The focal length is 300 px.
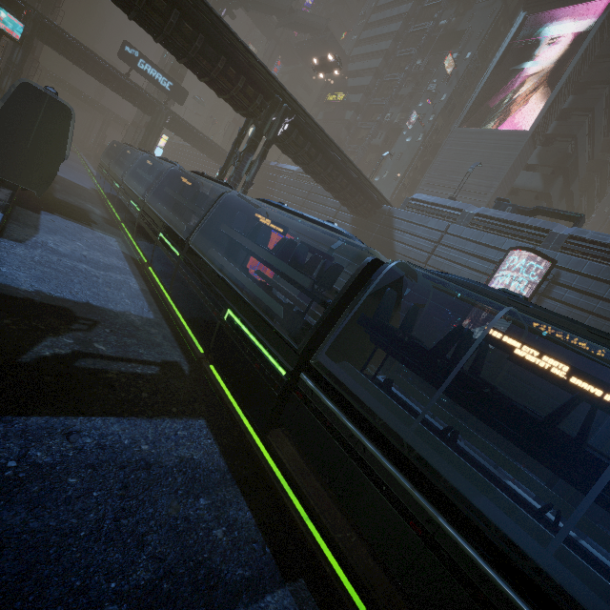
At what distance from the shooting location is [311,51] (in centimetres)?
5784

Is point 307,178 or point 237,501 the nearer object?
point 237,501

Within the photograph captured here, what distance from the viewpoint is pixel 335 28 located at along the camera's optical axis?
67312mm

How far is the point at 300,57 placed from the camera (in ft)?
201

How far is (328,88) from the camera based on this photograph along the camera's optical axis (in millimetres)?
59000

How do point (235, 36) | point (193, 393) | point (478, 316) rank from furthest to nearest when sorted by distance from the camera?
1. point (478, 316)
2. point (235, 36)
3. point (193, 393)

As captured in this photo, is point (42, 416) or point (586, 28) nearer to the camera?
point (42, 416)

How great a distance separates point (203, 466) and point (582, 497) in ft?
25.9

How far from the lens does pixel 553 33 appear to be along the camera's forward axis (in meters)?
47.1

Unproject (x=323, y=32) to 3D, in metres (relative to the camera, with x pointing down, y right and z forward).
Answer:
(-47.15, 3.22, 52.84)

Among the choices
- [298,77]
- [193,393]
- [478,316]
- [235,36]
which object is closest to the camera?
[193,393]

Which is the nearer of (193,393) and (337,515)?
(337,515)

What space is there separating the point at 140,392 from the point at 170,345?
10.6ft

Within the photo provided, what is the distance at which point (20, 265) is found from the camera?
34.9 ft

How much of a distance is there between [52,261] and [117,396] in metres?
8.41

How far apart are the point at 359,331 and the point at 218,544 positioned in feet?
16.7

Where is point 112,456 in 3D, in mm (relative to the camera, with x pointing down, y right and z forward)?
(2910, -3699, 5875)

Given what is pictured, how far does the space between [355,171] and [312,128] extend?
5143mm

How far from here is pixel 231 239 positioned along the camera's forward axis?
12.1 m

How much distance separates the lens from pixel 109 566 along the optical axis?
4.30m

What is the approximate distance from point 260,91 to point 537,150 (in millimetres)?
33007

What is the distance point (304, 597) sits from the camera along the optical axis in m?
5.33

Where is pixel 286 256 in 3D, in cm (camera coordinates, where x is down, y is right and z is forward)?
(-146, -57, 928)
